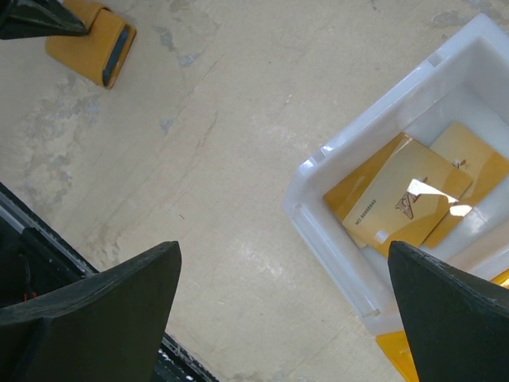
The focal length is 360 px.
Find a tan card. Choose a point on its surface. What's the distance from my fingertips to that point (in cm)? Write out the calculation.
Where the fingertips would meet: pixel (282, 252), depth ≈ 14.8 cm
Tan card: pixel (417, 186), depth ≈ 27.5 cm
Forward = object depth − fingertip depth = 27.5 − 14.8 = 12.7 cm
Right of the fingertips ≈ 10.2 cm
Down from the fingertips ≈ -2.8 cm
Straight-line distance = √(forward² + right² + down²) = √(12.7² + 10.2² + (-2.8)²) = 16.5 cm
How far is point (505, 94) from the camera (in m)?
0.222
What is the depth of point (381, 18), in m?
0.298
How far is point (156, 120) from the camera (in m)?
0.376
